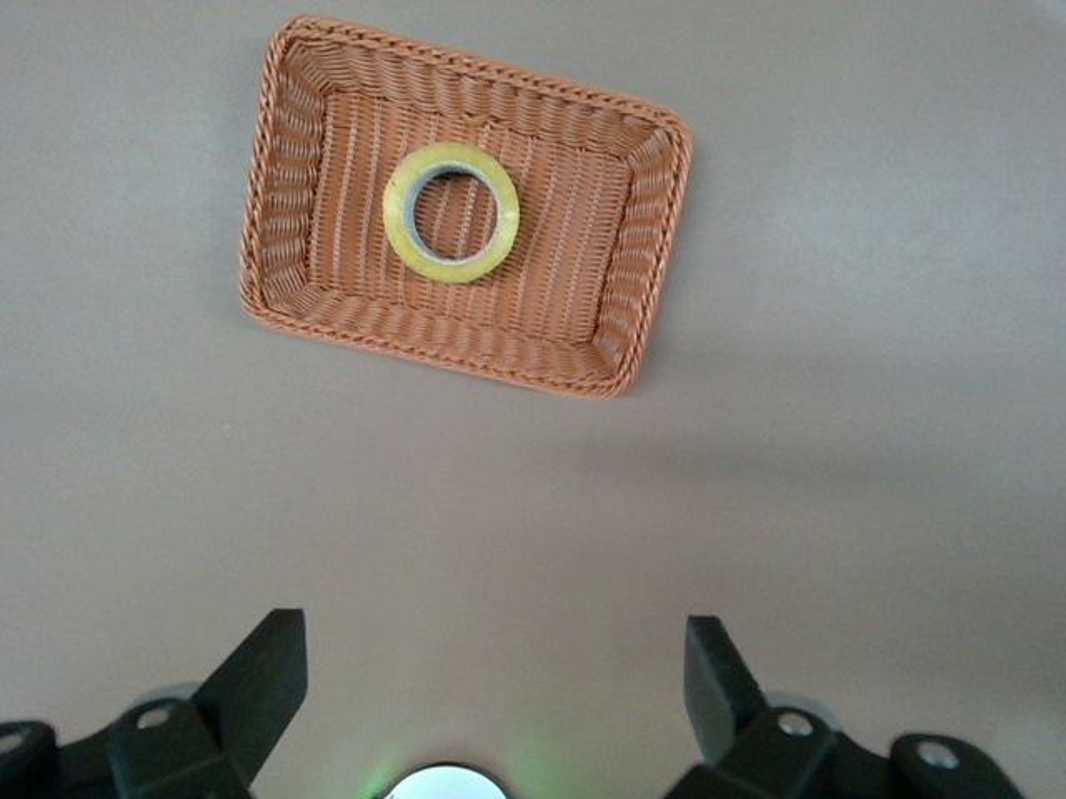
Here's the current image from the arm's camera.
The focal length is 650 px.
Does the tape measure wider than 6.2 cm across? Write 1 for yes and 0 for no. 1
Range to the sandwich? I can't answer that: there isn't a sandwich in the photo.
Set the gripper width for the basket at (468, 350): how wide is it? Approximately 24.4 cm.
